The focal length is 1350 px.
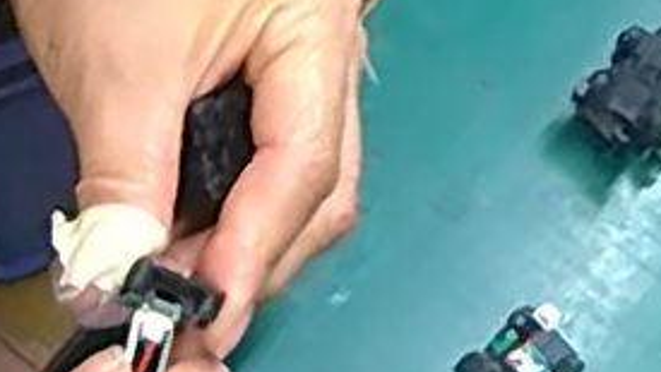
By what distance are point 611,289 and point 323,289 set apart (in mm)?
74

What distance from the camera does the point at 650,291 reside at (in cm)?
36.2

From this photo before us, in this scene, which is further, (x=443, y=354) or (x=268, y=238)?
(x=443, y=354)

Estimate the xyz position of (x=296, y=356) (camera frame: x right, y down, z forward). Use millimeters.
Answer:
(-9, 42, 339)

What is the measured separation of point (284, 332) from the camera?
34.2 centimetres

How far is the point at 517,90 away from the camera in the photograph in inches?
15.27

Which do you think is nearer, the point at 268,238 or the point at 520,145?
the point at 268,238

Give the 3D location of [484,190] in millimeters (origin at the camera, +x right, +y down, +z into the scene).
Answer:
(40, 1, 369)

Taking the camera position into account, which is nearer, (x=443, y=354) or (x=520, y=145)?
(x=443, y=354)

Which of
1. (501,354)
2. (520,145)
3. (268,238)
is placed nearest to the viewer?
(268,238)

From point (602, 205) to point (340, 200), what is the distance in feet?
0.357

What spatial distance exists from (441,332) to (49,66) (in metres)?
0.121

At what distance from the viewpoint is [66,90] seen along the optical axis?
28.7 centimetres

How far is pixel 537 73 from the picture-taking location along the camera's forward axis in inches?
15.40

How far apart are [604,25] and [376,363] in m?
0.128

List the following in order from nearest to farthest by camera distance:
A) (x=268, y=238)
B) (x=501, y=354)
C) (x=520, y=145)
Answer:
(x=268, y=238), (x=501, y=354), (x=520, y=145)

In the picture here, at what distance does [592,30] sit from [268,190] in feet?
0.526

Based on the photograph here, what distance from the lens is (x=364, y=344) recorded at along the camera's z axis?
342 millimetres

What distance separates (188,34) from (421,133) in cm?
10.8

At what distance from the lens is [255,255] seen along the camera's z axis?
274mm

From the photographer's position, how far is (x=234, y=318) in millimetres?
275

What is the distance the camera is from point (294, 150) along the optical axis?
276 millimetres

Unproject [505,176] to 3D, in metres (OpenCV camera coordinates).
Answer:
(0.047, -0.003, 0.372)
